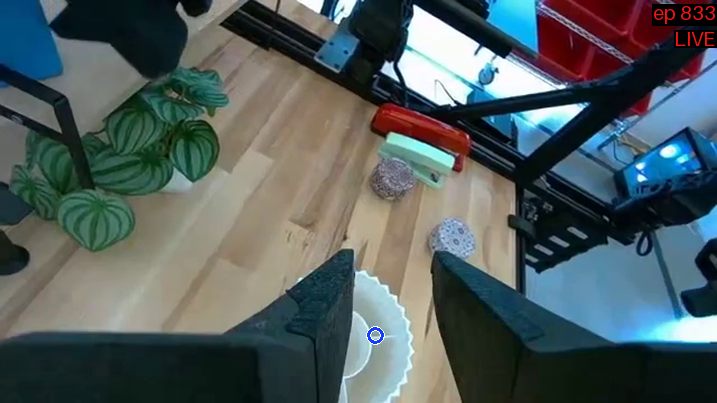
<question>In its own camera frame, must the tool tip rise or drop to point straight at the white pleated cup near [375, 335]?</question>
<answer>down</answer>
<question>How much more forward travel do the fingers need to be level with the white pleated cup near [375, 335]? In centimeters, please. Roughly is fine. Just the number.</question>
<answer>16</answer>
